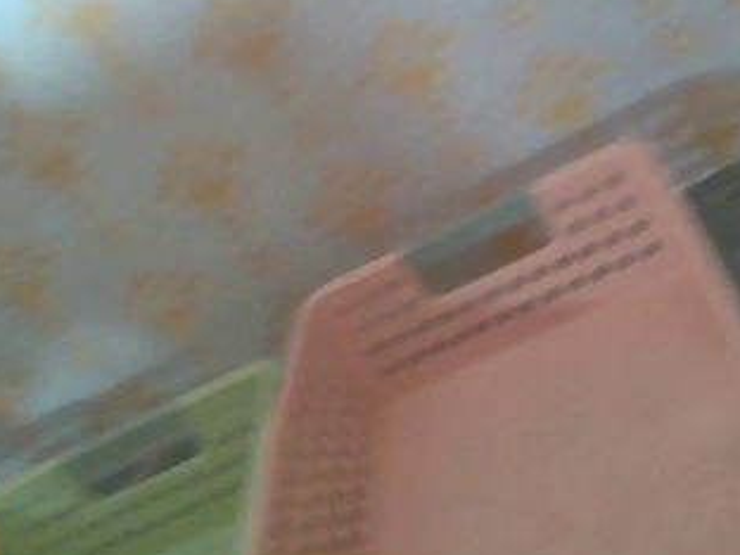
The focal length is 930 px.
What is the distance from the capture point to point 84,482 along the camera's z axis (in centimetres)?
53.9

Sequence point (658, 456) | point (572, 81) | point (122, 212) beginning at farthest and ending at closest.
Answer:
point (122, 212) → point (572, 81) → point (658, 456)

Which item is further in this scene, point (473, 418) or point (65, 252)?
point (65, 252)

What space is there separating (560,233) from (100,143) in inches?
10.84

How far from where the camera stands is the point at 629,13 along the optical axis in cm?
51.3

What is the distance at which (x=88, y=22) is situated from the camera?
518 mm

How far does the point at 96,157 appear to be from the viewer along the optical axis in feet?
1.836

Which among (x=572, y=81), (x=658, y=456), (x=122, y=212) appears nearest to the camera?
(x=658, y=456)

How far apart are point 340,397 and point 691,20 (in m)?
0.292

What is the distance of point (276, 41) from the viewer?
0.523 metres

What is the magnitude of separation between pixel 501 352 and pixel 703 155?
0.177 m

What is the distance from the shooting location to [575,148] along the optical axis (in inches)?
21.84

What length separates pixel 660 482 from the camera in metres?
0.402

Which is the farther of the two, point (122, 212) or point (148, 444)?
point (122, 212)

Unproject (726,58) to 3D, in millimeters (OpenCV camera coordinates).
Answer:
(211, -129, 526)

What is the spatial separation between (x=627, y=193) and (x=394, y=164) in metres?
0.148

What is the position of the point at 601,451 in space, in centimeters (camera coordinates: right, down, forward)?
(10.6, 7.9, 43.3)

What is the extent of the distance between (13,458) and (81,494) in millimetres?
157

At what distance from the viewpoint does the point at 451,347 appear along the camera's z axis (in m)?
0.533

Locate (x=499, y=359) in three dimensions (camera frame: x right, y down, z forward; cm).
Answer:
(7.3, 4.5, 52.6)

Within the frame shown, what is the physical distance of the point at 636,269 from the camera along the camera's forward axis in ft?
1.633

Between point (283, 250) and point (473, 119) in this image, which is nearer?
point (473, 119)

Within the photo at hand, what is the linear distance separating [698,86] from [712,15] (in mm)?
43
